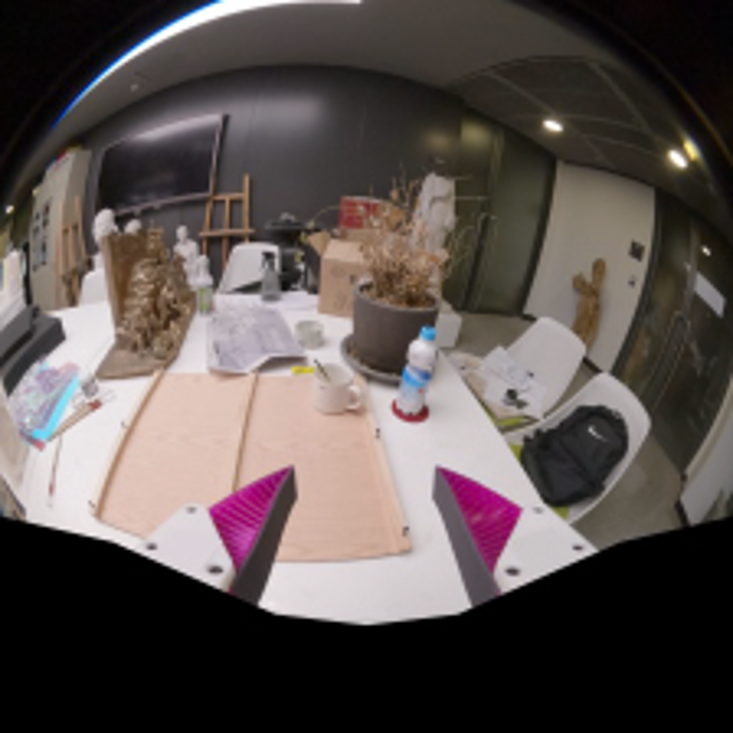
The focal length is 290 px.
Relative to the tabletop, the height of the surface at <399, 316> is 0.186 m.
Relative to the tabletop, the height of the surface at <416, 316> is 0.191 m.
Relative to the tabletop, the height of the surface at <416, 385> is 0.091 m.
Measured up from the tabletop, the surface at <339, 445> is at 0.000 m.
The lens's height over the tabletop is 0.431 m.
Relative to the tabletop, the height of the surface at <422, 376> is 0.113 m.
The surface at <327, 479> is 0.000 m above the tabletop.
